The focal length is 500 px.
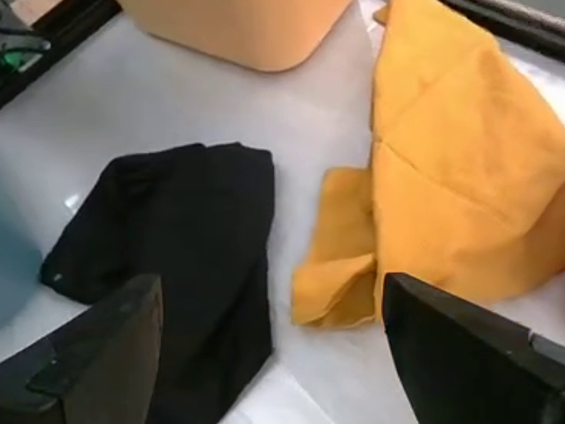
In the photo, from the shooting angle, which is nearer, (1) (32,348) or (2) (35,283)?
(1) (32,348)

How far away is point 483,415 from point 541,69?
0.432 meters

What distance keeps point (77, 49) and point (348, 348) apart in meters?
0.481

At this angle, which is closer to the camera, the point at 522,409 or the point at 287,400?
the point at 522,409

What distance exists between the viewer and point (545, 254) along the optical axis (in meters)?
0.339

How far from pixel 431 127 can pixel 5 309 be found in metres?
0.379

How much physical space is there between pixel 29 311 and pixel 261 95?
296 millimetres

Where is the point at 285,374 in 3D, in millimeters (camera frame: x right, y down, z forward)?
(1, 116, 357)

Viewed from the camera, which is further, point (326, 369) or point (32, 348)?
point (326, 369)

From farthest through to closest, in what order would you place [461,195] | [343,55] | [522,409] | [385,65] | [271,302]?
[343,55] > [385,65] > [271,302] > [461,195] > [522,409]

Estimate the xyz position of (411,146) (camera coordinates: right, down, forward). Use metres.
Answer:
(0.093, -0.049, 0.375)

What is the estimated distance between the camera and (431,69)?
417 mm

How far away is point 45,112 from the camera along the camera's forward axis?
21.47 inches

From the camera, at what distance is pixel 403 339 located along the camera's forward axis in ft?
0.318

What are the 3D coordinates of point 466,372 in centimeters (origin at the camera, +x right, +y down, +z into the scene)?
(2.7, 2.4, 7.8)

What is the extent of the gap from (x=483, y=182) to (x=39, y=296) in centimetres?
37.4

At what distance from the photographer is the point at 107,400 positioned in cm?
7.0

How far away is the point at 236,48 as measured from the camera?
472mm

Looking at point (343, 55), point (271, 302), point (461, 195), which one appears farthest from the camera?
point (343, 55)

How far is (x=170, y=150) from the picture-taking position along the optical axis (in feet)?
1.358

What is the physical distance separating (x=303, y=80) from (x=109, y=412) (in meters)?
0.447

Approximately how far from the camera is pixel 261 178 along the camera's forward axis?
1.309 ft

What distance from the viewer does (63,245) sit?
1.434ft
